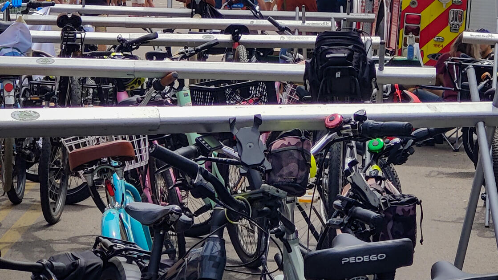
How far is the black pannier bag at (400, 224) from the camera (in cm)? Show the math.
Endpoints: (405, 194), (394, 239)
Real span ≈ 18.7 cm
Span in the image = √((405 − 394)² + (239 − 194)²) = 46 px
Focal length ≈ 870 px
Distance from the camera = focal length × real span ÷ span in the image = 870 × 18.7 ÷ 46 = 353.7 cm
